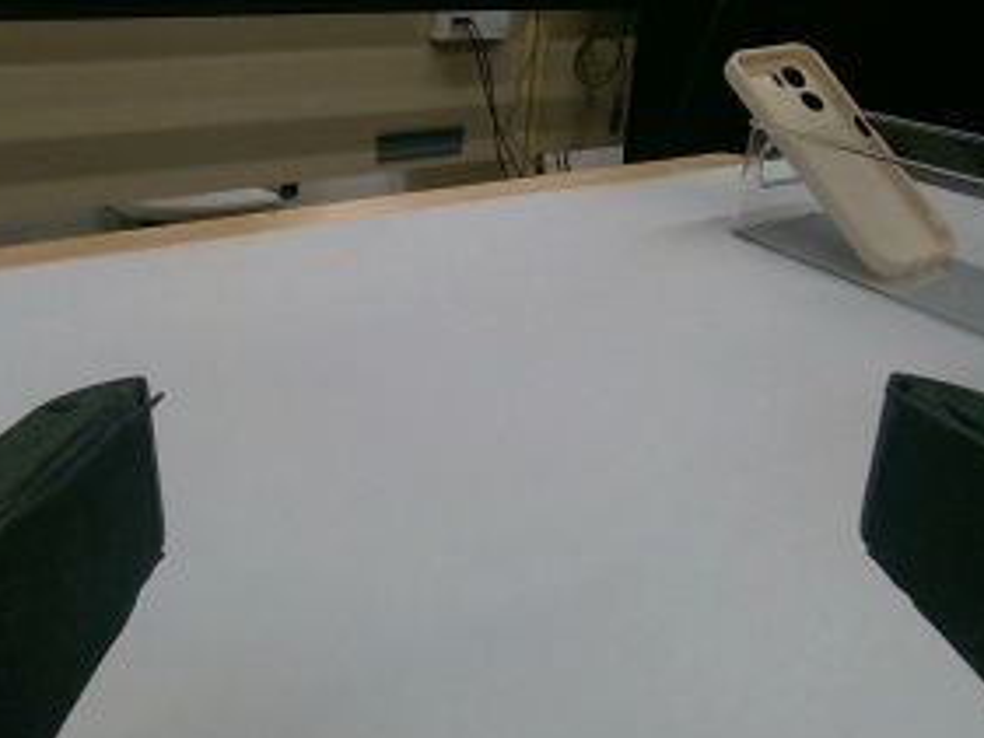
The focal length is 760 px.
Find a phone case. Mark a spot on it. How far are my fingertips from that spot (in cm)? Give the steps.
Where the fingertips would meet: at (493, 410), depth: about 11.4 cm
Phone case: at (786, 85), depth: about 49.4 cm
Ahead = object depth - fingertip depth = 49.4 - 11.4 = 38.0 cm
Right of the fingertips: about 22.4 cm
Down from the fingertips: about -18.8 cm
Total distance = sqrt(ahead^2 + right^2 + down^2) = sqrt(38.0^2 + 22.4^2 + (-18.8)^2) = 47.9 cm
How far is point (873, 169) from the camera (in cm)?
47.0
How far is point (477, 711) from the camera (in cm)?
18.5
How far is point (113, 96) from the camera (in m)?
1.350
